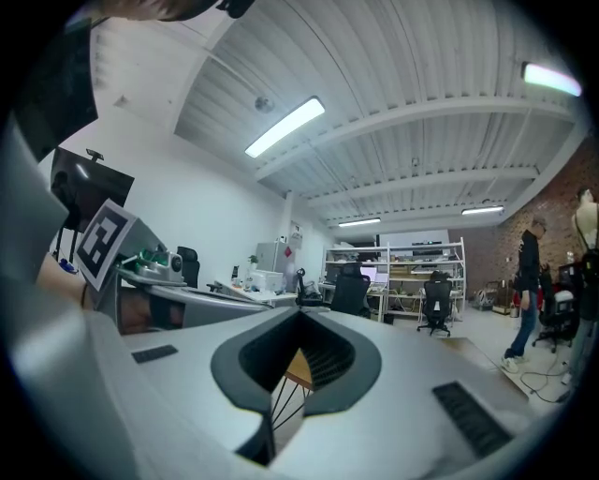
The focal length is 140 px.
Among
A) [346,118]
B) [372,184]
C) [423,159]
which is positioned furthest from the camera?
[372,184]

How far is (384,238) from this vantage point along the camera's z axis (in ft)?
19.173

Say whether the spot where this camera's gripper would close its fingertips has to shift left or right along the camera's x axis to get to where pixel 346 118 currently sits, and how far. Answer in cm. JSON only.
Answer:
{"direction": "right", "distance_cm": 61.0}

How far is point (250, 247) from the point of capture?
262.9 cm

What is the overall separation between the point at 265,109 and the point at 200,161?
5.132 feet

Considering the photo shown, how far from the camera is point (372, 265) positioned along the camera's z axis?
3725mm

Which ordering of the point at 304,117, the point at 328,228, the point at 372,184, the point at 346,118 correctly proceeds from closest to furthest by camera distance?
the point at 304,117 → the point at 346,118 → the point at 372,184 → the point at 328,228

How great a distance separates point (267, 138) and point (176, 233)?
1.820m

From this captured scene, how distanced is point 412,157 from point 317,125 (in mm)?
1651

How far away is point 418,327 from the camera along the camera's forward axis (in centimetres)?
200.8

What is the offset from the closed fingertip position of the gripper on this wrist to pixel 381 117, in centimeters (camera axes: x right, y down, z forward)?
(96.1, -145.0, 112.3)

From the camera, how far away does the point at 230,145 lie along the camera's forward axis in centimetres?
207.5

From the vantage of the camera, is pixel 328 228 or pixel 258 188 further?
pixel 328 228

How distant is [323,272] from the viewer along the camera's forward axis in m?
4.339

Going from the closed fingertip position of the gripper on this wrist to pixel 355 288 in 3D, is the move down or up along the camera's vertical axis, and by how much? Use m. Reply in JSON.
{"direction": "down", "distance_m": 0.523}

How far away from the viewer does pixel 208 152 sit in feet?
6.705

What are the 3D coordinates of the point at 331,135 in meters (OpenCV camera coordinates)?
(0.426, -1.367, 1.654)

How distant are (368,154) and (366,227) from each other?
9.628ft

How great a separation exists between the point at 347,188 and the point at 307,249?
1.828m

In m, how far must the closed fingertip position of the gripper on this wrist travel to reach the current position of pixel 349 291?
1.607

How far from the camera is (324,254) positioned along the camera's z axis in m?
4.447

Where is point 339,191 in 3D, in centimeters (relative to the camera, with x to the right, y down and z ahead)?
(92.7, -106.2, 321.6)

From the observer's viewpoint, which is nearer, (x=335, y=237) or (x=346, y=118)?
(x=346, y=118)

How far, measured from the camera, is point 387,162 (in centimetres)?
206.4

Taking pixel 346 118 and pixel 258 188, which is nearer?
pixel 346 118

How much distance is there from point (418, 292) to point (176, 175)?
17.902 feet

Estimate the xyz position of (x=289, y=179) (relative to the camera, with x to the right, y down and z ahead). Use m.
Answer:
(-0.238, -1.254, 2.988)
